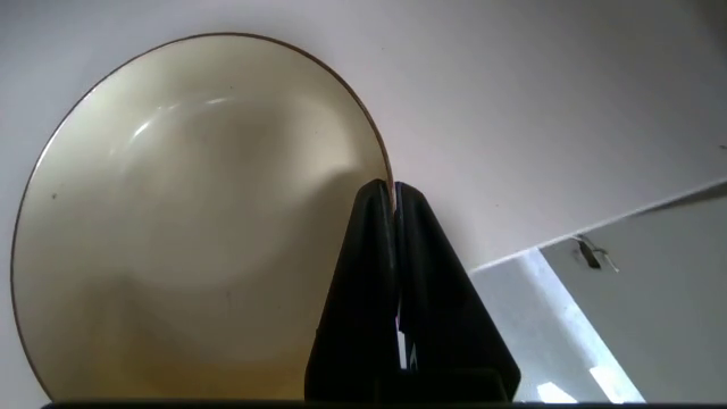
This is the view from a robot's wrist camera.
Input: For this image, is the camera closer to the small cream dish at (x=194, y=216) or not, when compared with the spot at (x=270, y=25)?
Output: Yep.
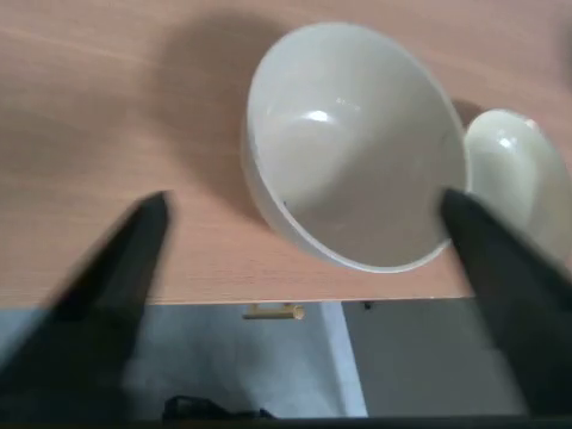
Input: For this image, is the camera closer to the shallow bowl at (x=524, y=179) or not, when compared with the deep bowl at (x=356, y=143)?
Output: Nope.
